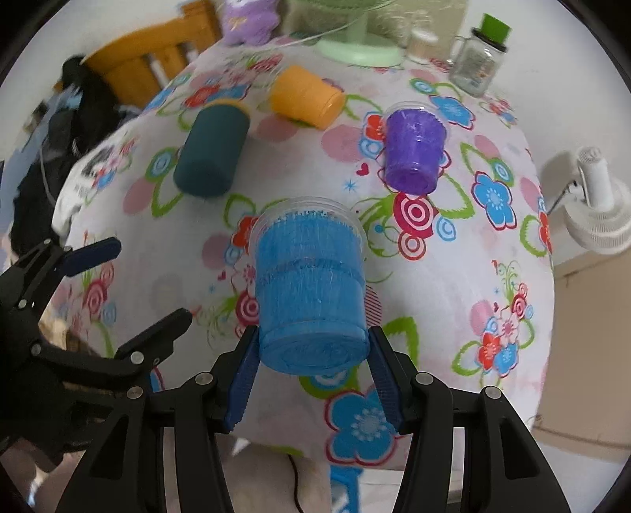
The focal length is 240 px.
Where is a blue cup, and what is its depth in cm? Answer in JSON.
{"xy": [307, 244], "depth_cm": 11.7}
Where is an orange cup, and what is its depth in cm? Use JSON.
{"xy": [299, 95], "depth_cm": 21.5}
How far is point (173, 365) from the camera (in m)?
0.194
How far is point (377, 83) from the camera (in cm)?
29.3
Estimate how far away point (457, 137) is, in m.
0.263
